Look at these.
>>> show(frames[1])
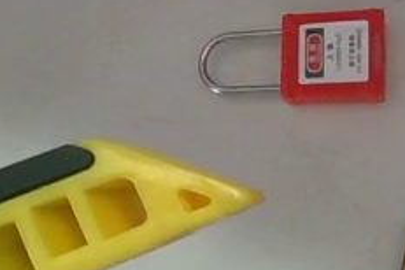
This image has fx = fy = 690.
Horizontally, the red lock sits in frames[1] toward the right.
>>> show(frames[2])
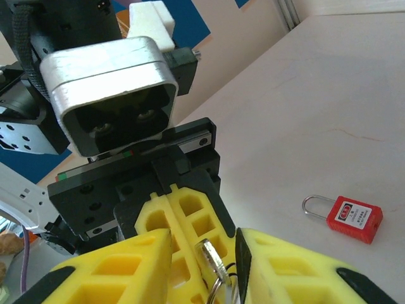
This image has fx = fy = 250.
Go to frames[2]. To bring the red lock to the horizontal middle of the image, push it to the left.
